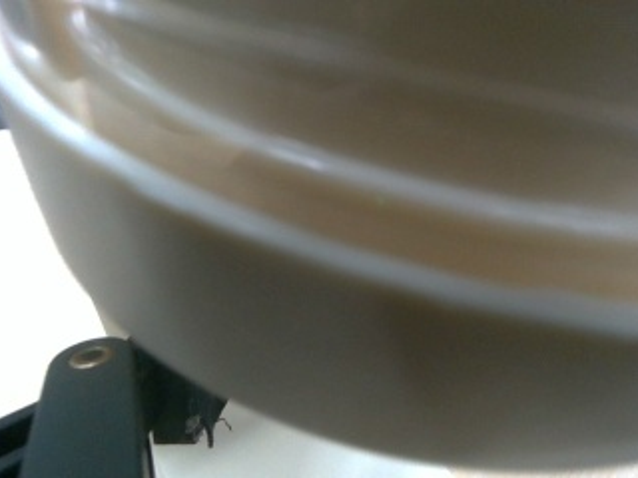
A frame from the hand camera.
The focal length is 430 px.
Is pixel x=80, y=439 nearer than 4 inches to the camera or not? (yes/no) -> yes
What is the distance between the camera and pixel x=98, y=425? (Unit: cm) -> 5.1 centimetres
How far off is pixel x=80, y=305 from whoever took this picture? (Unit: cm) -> 24.8 centimetres
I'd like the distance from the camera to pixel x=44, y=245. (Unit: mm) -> 281 millimetres
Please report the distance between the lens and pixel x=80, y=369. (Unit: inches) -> 2.3 inches
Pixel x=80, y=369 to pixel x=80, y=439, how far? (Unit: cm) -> 1.2 centimetres
